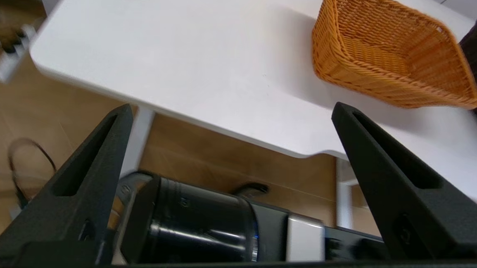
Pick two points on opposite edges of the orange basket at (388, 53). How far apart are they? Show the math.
Physical size ≈ 17.8 cm
Edge pixels: (381, 99), (413, 9)
Size in pixels = sqrt((413 - 381)^2 + (99 - 9)^2) = 96 px
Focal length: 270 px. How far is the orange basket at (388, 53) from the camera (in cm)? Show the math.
Distance from the camera = focal length * physical size / size in pixels = 270 * 17.8 / 96 = 50.1 cm
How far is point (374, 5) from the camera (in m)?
0.474
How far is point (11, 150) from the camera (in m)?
0.902
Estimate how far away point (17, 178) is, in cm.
87.8
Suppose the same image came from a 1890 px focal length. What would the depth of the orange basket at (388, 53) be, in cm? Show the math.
Distance from the camera = focal length * physical size / size in pixels = 1890 * 17.8 / 96 = 350.4 cm
